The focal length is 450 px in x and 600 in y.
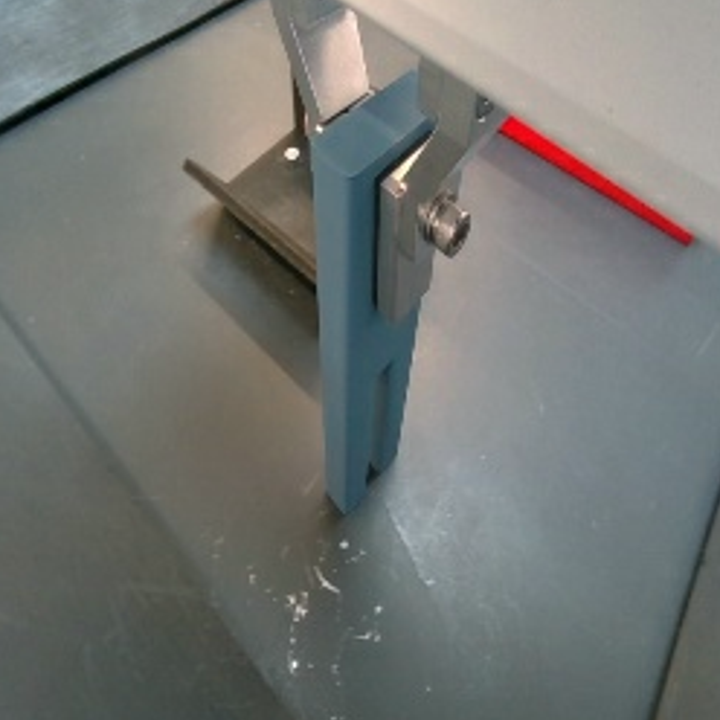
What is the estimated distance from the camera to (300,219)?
0.308 meters

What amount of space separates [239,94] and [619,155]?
0.380 m

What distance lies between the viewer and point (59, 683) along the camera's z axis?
0.141 meters

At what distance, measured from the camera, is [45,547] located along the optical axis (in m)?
0.171

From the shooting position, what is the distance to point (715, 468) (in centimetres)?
24.4

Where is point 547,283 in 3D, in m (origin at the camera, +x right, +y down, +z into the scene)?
(0.124, -0.038, 0.300)

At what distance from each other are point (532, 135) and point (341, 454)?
0.897 feet

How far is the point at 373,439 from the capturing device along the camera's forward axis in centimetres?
22.6

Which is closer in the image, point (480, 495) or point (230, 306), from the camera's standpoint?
point (480, 495)

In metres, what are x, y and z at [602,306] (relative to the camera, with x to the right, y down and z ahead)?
(0.157, -0.026, 0.294)

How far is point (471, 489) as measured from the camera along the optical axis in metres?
0.234

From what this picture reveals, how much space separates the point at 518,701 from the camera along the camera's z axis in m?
0.192

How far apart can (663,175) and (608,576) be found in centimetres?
19.8

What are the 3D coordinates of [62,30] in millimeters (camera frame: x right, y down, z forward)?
(-247, -205, 368)

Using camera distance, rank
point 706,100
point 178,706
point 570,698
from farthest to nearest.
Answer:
point 570,698, point 178,706, point 706,100

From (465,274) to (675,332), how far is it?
0.437ft

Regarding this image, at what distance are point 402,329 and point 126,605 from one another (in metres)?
0.133

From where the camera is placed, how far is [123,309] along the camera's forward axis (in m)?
0.276

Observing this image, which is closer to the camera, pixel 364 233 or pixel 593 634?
pixel 364 233

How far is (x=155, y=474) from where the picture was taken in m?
0.229

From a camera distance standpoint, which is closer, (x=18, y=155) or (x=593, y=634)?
(x=593, y=634)

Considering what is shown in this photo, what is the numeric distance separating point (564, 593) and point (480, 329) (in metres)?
0.120

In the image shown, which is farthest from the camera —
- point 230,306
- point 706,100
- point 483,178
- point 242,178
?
point 483,178
